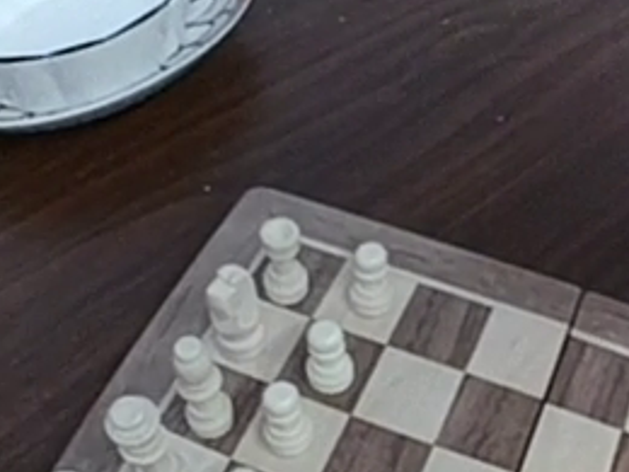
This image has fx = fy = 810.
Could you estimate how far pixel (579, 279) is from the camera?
about 331 millimeters
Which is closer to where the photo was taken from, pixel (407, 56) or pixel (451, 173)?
pixel (451, 173)
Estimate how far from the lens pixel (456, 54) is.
about 441 millimeters
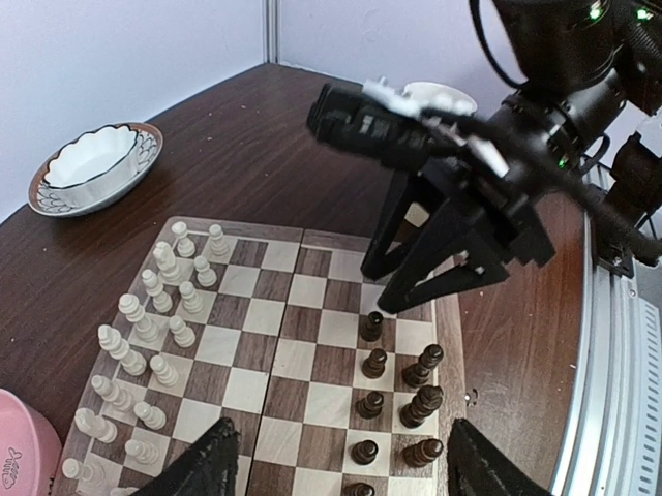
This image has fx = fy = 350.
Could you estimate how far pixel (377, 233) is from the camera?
about 221 millimeters
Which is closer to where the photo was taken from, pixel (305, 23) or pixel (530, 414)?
pixel (530, 414)
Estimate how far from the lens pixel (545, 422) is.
about 237 millimeters
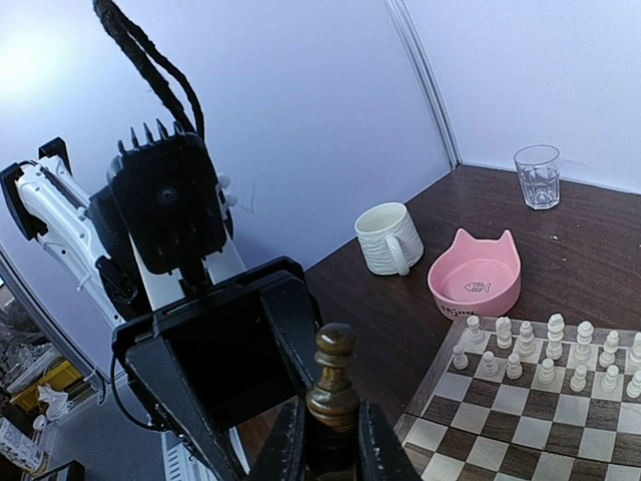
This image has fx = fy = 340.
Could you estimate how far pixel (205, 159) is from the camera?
about 107 millimeters
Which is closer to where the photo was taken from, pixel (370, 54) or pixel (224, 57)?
pixel (224, 57)
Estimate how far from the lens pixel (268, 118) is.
about 635 millimeters
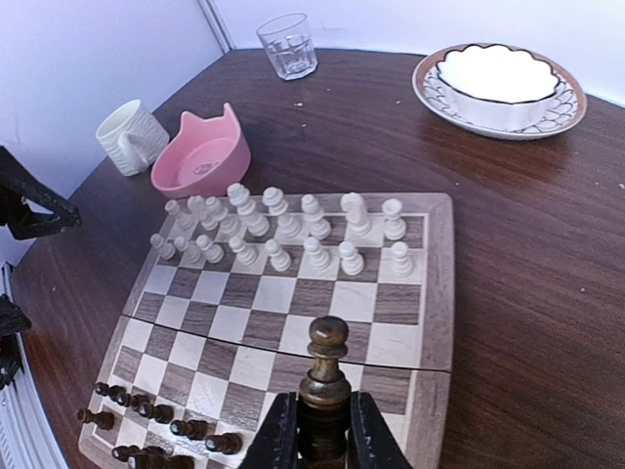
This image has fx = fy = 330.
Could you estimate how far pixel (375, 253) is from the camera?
about 244 millimeters
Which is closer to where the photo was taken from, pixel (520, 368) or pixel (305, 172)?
pixel (520, 368)
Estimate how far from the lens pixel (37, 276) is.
about 408 millimeters
